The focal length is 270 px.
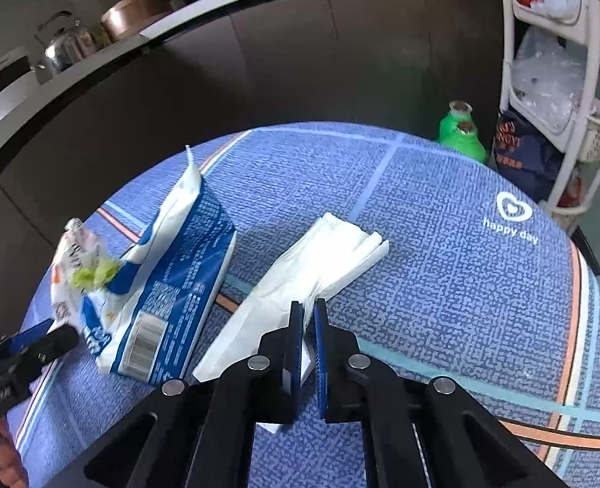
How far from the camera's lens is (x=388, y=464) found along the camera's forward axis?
3.9 cm

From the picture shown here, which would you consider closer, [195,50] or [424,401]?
[424,401]

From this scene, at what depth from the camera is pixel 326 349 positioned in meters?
0.079

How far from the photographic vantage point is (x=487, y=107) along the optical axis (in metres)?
0.780

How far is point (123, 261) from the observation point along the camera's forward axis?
0.107 meters

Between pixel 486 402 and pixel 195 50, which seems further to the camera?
pixel 195 50

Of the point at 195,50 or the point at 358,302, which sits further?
the point at 195,50

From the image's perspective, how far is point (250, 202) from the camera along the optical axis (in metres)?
0.206

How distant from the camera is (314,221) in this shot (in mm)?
177

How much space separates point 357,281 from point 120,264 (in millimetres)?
120

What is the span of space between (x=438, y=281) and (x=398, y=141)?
0.132 m

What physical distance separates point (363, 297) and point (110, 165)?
29.10 inches

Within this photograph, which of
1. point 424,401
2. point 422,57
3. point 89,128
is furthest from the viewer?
point 422,57

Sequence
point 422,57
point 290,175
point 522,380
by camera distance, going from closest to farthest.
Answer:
point 522,380 → point 290,175 → point 422,57

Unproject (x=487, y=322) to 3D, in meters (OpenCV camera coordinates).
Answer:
(0.092, 0.039, 0.107)

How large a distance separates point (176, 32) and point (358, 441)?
1.077 metres

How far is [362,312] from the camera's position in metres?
0.131

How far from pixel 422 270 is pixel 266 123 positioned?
939mm

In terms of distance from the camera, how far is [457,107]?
634 millimetres

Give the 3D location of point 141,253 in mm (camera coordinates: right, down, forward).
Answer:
(-73, 4, 111)

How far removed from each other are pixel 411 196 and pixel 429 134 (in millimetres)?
970

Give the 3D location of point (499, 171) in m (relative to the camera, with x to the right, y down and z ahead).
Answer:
(0.595, -0.218, 0.634)

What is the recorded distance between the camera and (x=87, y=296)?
11.7 centimetres
